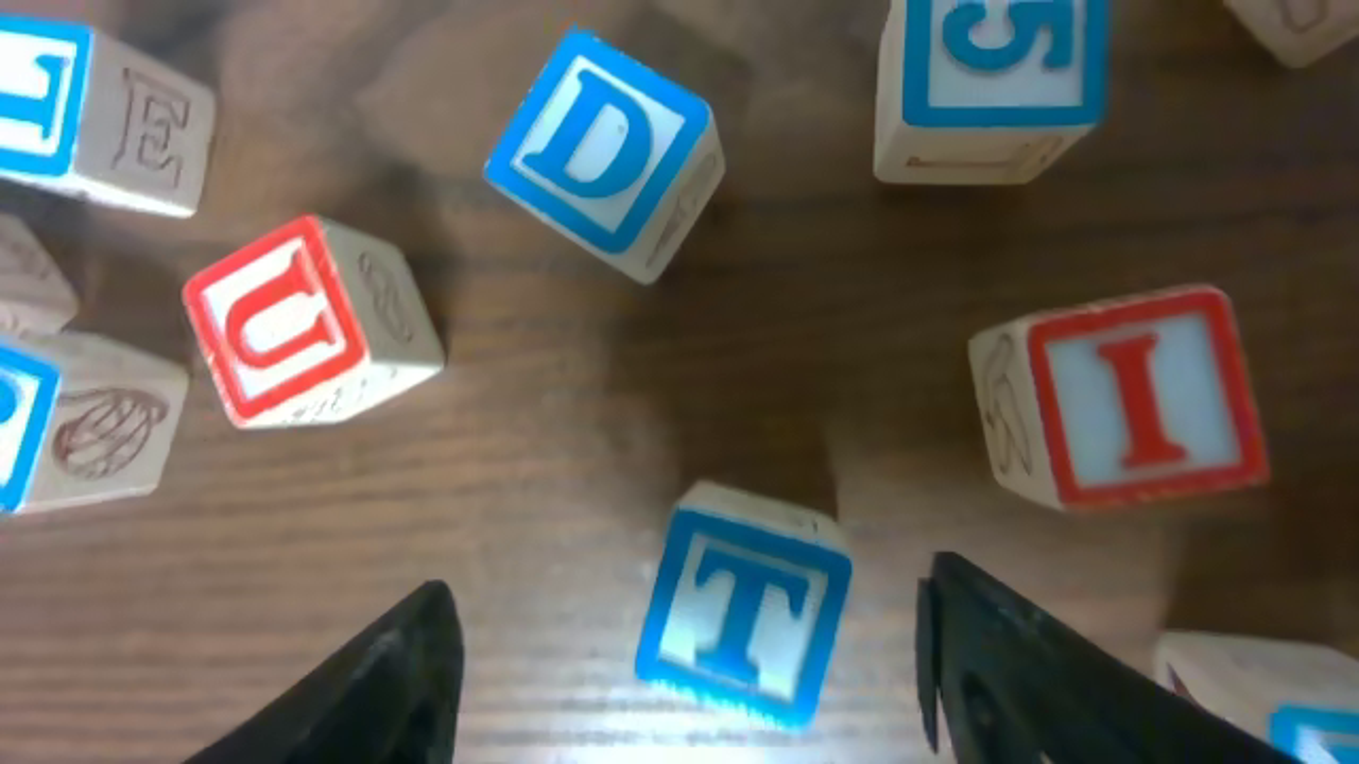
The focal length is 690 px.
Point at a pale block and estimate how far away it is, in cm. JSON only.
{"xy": [606, 162], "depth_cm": 11.6}
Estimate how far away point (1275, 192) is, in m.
0.13
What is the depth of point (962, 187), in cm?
13.7
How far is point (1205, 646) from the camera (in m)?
0.12
